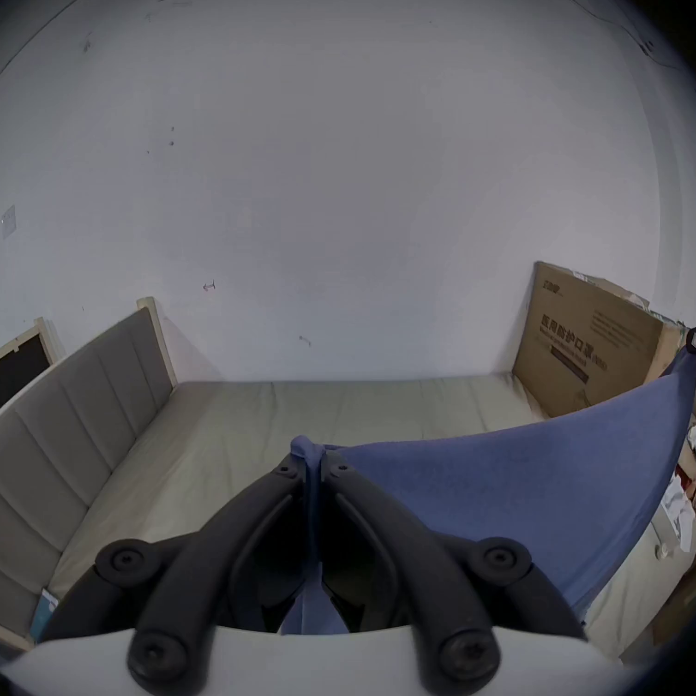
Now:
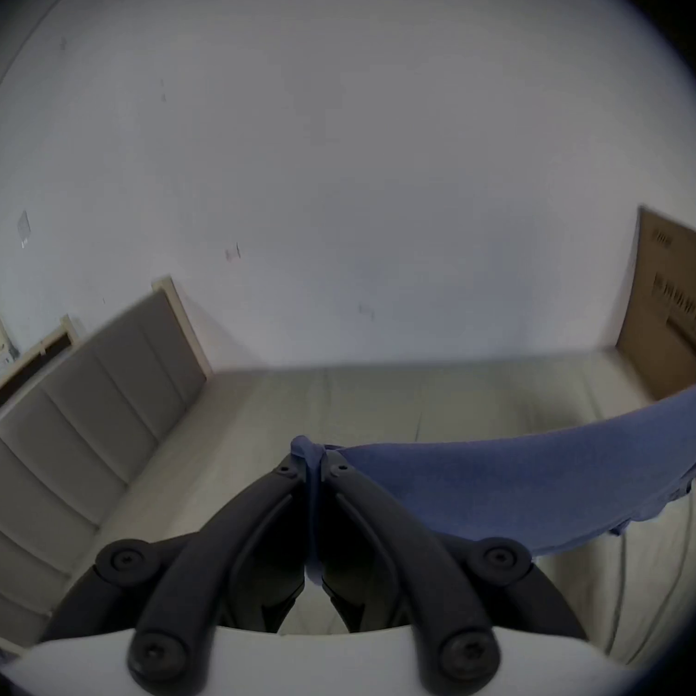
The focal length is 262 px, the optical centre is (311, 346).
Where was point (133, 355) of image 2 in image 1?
[123, 361]
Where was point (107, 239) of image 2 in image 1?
[98, 256]
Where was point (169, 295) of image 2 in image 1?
[151, 313]
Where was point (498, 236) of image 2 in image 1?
[405, 293]
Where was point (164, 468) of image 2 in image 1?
[145, 455]
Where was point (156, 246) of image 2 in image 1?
[144, 272]
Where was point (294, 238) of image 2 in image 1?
[258, 285]
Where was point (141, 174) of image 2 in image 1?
[142, 209]
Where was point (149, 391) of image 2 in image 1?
[133, 392]
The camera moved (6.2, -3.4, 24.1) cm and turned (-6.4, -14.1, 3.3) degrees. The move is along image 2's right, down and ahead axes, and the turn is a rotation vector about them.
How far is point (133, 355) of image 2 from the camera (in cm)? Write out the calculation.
Same point in image 1: (123, 361)
Lens distortion: too large to triangulate
Depth ≈ 60.0 cm
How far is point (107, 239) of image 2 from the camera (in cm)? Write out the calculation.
Same point in image 1: (98, 256)
Lens distortion: too large to triangulate
Depth ≈ 72.6 cm
